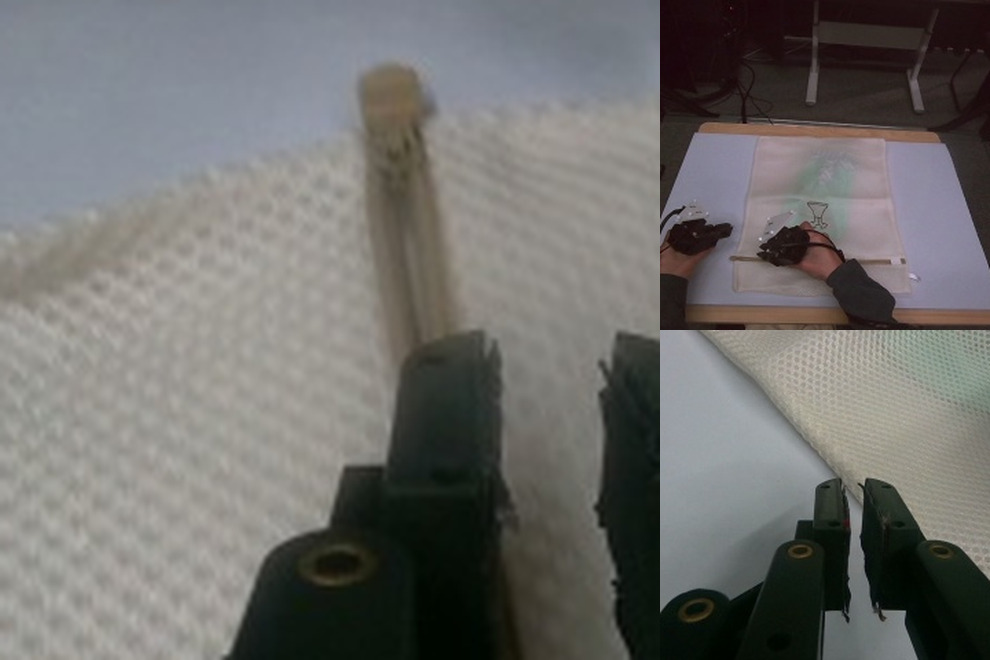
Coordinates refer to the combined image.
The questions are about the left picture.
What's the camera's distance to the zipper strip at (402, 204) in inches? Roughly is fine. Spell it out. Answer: Six inches
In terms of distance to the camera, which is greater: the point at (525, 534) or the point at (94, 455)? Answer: The point at (94, 455)
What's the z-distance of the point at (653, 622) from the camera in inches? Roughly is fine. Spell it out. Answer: Three inches
